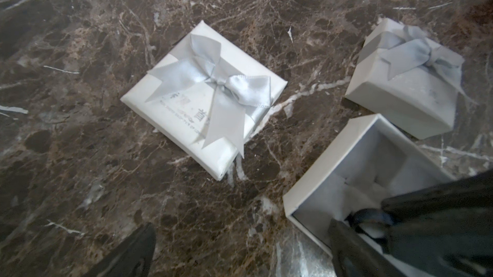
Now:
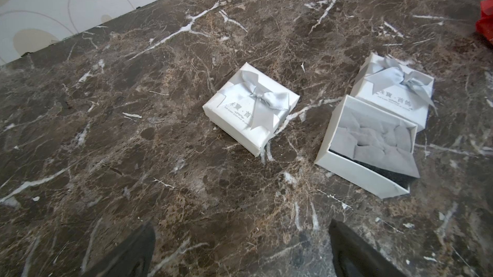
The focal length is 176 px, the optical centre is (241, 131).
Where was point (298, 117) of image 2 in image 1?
[283, 110]
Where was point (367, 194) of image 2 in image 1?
hidden
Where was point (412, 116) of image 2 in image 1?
[438, 114]
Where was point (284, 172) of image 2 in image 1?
[261, 197]
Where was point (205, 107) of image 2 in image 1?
[124, 100]
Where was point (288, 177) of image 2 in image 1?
[267, 204]
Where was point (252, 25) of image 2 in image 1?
out of view
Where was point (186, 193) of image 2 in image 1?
[106, 242]
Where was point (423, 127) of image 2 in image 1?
[451, 127]
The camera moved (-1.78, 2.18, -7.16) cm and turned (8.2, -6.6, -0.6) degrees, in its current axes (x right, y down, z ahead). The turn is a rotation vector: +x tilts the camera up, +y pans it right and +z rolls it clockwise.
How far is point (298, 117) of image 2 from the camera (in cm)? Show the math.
In image 1: (283, 110)
Lens distortion: small
Without the rotation = (283, 110) rotated by (-8.2, 6.6, 0.6) degrees = (305, 136)
Shift in y = 136 - 117 = 19 px
Pixels from centre = 136 - 131 = 5 px
Depth = (focal length * move down - pixels from centre * move ahead) / shift = (176 * 2.18 - 5 * (-7.16)) / 19 = (383.68 - (-35.8)) / 19 = 419.48 / 19 = 22.1 cm
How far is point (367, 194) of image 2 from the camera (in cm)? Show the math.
In image 1: hidden, so can't triangulate
Estimated depth ~ 17.9 cm
